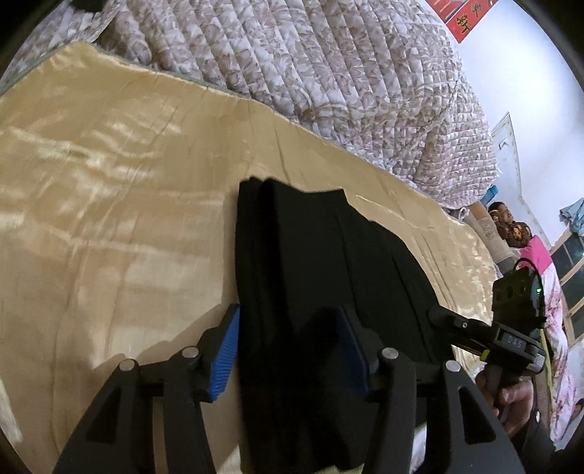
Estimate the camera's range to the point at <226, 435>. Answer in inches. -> 3.0 in
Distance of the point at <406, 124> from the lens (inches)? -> 17.2 in
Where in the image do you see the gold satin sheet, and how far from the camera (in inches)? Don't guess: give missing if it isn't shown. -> <108, 183>, 4.7 in
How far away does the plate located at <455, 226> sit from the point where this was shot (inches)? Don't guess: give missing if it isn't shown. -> missing
